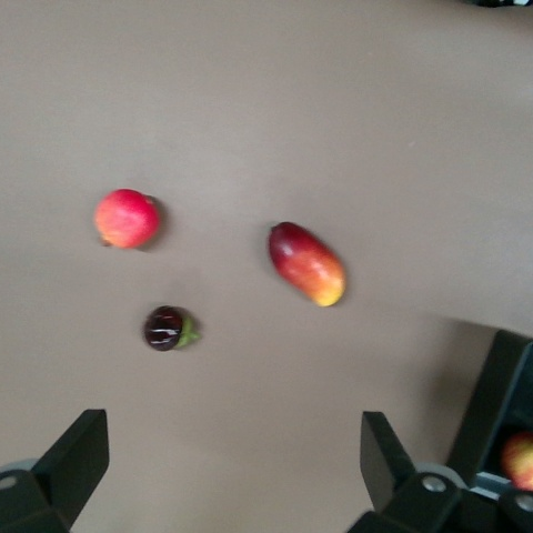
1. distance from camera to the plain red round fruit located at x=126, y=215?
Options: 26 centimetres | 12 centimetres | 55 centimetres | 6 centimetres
55 centimetres
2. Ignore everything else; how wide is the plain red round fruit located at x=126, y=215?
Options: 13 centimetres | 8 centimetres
8 centimetres
